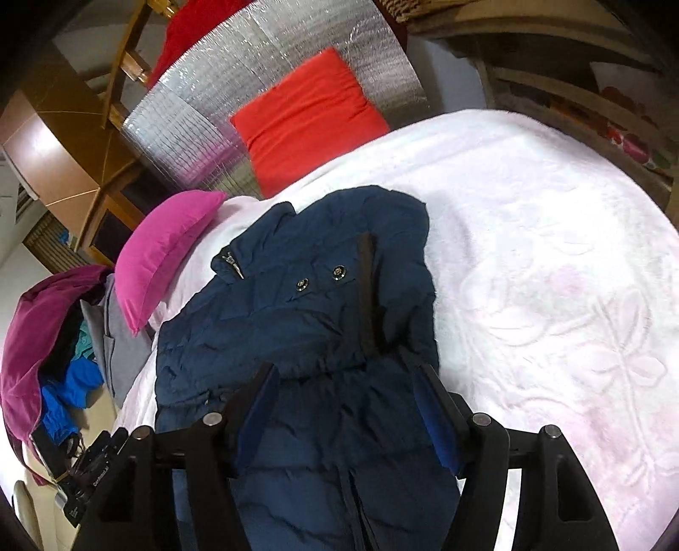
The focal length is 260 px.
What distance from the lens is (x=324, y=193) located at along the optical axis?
458mm

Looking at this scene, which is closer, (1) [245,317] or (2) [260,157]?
(1) [245,317]

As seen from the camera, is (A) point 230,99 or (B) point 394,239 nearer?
(B) point 394,239

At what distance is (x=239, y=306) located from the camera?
0.288 m

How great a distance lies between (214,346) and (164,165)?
920 millimetres

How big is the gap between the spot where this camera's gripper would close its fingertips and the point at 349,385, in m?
0.075

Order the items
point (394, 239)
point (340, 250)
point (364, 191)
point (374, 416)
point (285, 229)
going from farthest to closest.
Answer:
point (285, 229), point (364, 191), point (340, 250), point (394, 239), point (374, 416)

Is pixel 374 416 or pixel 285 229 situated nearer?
pixel 374 416

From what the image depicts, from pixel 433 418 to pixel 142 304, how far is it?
0.636 m

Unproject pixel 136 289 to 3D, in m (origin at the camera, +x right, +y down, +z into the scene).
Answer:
(-0.475, -0.021, 0.459)

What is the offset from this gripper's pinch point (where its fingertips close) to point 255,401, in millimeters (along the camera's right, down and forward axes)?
(-33, 1, -43)

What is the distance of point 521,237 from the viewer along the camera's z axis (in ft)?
0.681

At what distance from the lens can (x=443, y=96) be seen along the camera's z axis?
2.098ft

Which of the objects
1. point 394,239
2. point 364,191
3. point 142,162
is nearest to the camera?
point 394,239

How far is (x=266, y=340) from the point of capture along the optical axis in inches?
9.50

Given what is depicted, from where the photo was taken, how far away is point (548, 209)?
20.4 cm

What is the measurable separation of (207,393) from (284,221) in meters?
0.279

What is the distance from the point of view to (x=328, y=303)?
23.0cm

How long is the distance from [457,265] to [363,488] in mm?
208

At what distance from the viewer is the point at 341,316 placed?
0.217m

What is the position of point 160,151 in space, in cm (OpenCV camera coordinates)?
(-69.5, -55.8, 68.9)

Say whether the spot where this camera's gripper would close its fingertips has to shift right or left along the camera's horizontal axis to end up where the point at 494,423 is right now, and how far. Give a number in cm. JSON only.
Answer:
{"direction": "right", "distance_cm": 4.8}

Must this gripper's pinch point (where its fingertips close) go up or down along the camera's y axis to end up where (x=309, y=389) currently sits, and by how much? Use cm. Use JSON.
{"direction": "down", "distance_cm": 4.1}

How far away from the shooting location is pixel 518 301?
182mm

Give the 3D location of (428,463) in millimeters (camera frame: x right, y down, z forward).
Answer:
(55, 108, 140)

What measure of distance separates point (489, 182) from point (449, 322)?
0.198 metres

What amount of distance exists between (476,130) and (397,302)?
389 millimetres
